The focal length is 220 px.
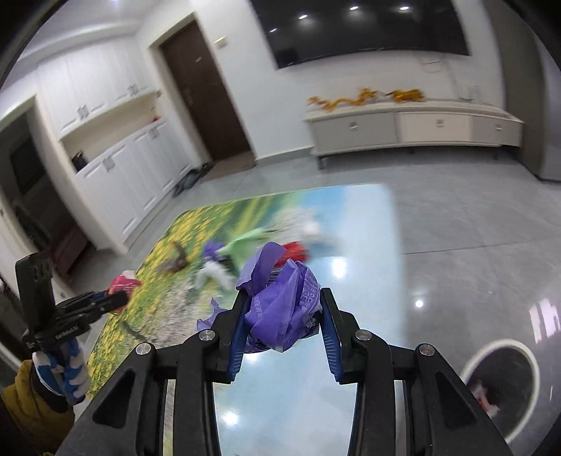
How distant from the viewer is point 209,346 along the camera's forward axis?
0.07m

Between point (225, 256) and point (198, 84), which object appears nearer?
point (225, 256)

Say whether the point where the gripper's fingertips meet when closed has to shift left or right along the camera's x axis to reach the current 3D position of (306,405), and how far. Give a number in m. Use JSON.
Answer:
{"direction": "right", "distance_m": 0.021}

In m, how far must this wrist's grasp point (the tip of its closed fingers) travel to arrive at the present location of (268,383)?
0.14

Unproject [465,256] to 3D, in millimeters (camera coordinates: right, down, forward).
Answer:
(737, 70, 653)

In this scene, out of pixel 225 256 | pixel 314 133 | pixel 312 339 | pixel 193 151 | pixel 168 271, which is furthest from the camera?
pixel 193 151

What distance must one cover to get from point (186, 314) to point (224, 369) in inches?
11.58

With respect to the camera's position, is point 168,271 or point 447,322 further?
point 447,322

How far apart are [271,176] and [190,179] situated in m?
1.25

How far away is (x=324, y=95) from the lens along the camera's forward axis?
4.540 ft

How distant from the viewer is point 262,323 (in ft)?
0.30

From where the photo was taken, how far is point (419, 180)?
1093 mm

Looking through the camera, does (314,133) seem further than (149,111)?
No

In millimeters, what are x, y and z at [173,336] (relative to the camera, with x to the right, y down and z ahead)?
(-175, 152, 283)

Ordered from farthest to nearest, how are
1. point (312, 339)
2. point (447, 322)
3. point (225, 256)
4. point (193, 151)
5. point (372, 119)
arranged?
1. point (193, 151)
2. point (372, 119)
3. point (447, 322)
4. point (225, 256)
5. point (312, 339)

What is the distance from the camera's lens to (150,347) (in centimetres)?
6.3

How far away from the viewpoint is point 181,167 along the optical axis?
2.48 m

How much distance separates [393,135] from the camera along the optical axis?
121.3 centimetres

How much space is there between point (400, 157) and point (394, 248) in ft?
4.67

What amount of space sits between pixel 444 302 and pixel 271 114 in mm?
1765

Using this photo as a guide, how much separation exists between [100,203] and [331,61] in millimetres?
2291

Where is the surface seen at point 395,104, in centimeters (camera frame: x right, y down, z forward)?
(75.5, -91.8, 112.1)

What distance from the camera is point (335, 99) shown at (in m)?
1.38

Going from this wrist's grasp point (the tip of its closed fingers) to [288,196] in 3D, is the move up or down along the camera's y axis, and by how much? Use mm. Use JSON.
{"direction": "up", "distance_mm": 127}

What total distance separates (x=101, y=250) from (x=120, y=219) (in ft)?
3.39

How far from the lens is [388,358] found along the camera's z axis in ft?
0.20

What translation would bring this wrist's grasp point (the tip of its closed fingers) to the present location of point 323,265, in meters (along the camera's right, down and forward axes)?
(0.053, 0.000, 0.168)
